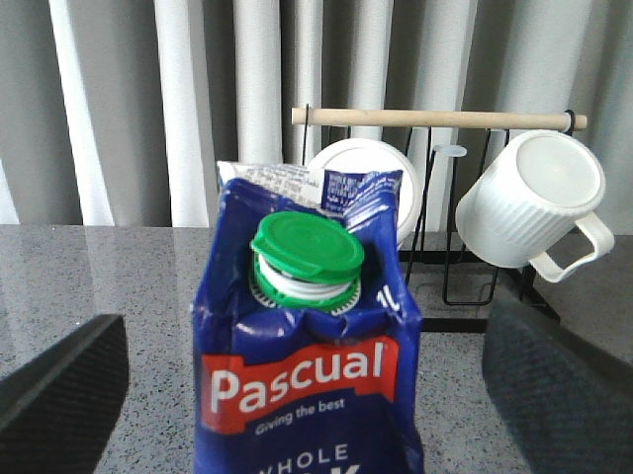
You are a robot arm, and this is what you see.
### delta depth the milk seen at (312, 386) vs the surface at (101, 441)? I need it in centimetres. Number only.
2.7

